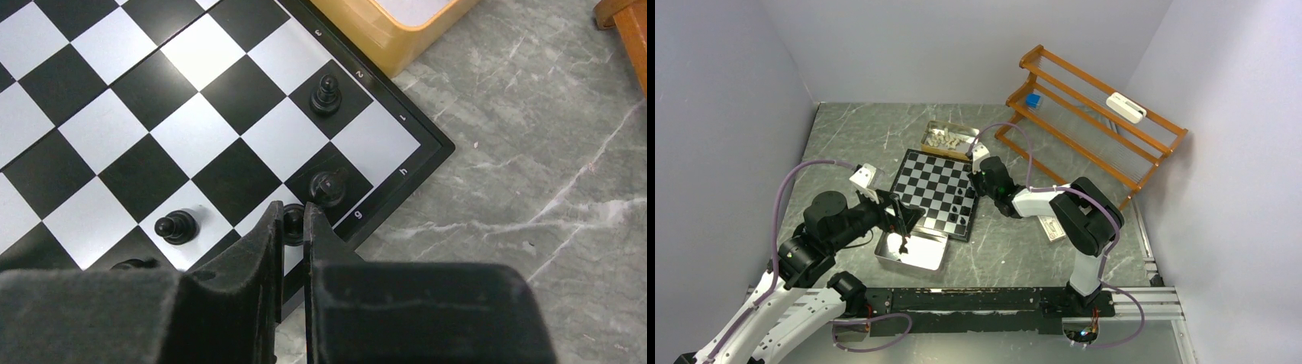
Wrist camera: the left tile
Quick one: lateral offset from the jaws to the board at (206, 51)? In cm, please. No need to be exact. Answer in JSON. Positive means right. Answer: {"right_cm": -5}
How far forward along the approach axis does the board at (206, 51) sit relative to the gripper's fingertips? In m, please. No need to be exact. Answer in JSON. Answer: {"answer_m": 0.08}
